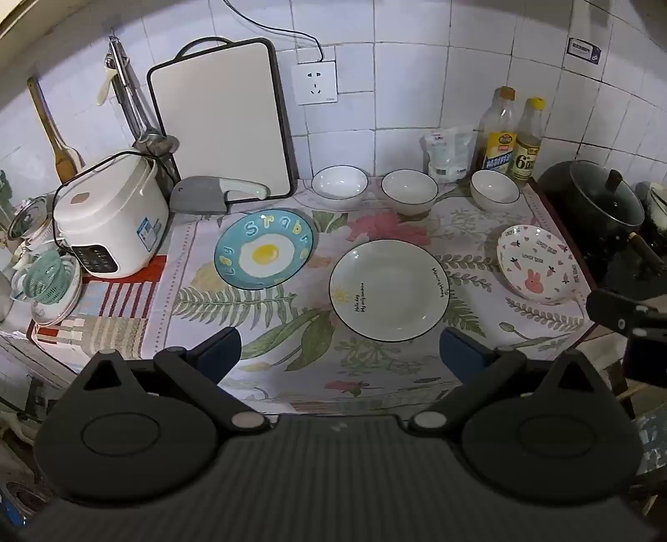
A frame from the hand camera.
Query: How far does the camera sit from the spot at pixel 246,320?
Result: I'd estimate 51.0 centimetres.
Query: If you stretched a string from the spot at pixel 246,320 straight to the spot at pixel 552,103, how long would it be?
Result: About 81.8 centimetres, straight-line.
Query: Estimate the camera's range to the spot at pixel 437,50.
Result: The spot at pixel 437,50 sits about 47.3 centimetres away.
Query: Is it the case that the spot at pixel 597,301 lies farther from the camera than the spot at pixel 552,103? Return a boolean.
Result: False
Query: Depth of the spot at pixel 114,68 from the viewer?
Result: Estimated at 39.8 centimetres.
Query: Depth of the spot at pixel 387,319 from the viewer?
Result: It's about 49.7 centimetres away.
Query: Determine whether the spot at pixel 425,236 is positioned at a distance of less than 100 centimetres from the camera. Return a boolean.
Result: True
